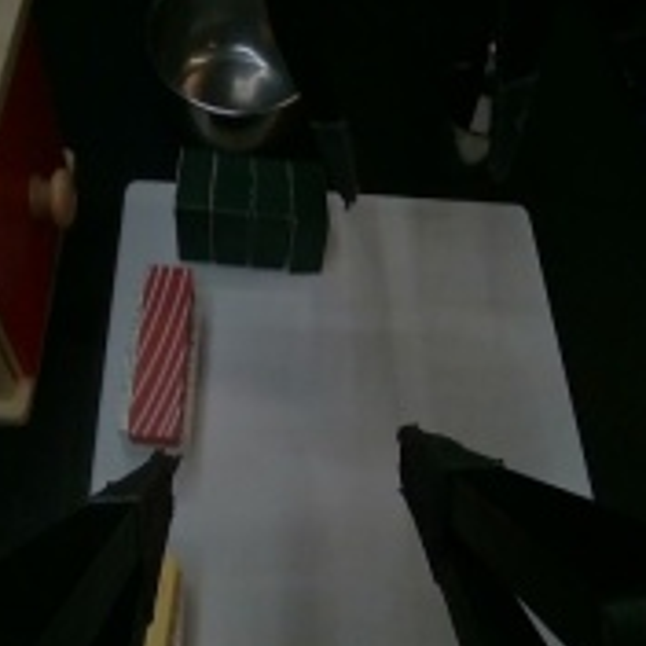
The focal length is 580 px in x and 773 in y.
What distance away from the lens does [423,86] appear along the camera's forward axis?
1.529 ft

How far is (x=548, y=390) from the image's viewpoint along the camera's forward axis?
36.6cm

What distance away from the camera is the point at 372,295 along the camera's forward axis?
377 millimetres

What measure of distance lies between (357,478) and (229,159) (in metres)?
0.17

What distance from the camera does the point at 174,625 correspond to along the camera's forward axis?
0.847 ft

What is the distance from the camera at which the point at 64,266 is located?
356 mm

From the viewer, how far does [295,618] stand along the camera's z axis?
290mm

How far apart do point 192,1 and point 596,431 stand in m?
0.36

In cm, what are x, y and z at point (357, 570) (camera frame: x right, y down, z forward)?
(1.9, 10.0, 30.4)

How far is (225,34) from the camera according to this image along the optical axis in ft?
1.47

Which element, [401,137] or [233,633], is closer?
[233,633]

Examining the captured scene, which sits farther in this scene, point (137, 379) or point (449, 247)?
point (449, 247)

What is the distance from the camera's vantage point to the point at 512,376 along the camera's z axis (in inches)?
14.45

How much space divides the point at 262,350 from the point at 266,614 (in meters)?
0.12

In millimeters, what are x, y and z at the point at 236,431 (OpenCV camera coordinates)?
(-50, 47, 326)

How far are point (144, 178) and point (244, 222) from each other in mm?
90

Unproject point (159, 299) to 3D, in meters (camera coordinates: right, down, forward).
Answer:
(-0.092, -0.010, 0.321)

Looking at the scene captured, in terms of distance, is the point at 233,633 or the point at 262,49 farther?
the point at 262,49

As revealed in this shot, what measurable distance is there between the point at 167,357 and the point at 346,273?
0.425ft

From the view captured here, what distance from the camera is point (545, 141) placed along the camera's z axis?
1.501 ft

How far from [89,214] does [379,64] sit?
0.24 metres
